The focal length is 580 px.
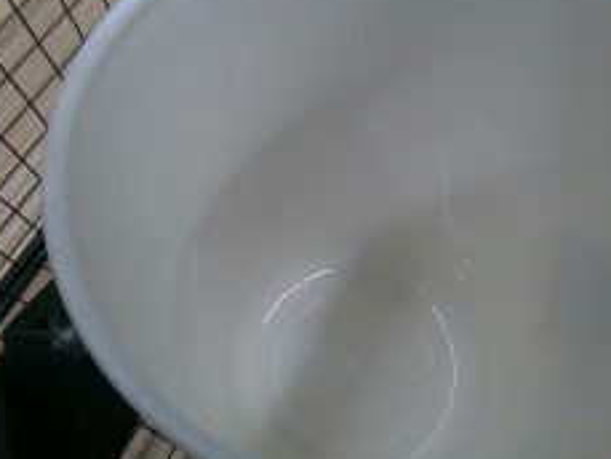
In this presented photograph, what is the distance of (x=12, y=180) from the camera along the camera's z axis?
0.218m

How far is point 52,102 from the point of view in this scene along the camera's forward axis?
23.1cm

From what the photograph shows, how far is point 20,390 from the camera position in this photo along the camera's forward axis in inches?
2.81

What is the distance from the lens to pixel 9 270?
200mm

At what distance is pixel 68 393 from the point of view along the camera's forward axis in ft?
0.233

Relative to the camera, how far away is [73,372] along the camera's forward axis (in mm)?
70

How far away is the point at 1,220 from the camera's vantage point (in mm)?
211

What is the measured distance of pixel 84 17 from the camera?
0.246m
